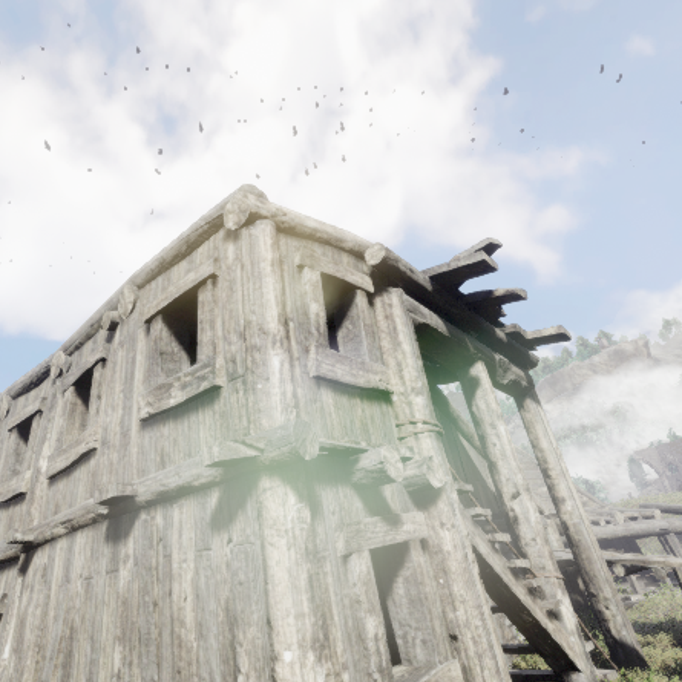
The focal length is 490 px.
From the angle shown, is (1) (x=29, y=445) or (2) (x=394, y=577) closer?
(2) (x=394, y=577)

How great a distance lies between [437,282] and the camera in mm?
7085

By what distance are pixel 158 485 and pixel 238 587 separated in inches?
53.5

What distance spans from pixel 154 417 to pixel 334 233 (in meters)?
3.00

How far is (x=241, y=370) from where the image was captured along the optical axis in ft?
14.1

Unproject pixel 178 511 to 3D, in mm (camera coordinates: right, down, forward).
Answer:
(-1424, 1480, 4191)

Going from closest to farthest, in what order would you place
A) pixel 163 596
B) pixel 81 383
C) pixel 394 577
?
1. pixel 163 596
2. pixel 394 577
3. pixel 81 383

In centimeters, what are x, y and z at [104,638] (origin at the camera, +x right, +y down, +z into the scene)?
(-218, 273, 439)

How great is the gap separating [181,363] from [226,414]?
143 cm

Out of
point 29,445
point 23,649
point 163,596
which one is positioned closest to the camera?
point 163,596

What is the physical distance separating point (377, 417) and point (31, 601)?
14.9ft

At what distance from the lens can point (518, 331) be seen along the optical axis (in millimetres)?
8626

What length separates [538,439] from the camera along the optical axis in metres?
9.10

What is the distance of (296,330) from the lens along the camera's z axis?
4.76 m

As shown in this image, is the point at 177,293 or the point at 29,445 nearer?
the point at 177,293

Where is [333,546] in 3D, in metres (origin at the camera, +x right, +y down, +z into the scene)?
(-0.07, 1.60, 3.88)

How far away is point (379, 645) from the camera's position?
371cm

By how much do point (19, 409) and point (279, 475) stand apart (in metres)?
6.81

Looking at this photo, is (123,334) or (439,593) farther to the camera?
(123,334)

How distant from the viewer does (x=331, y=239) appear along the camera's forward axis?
19.4 feet

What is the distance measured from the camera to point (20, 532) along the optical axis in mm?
5667

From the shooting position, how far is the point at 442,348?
23.3 ft

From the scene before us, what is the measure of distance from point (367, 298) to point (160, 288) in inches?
99.4
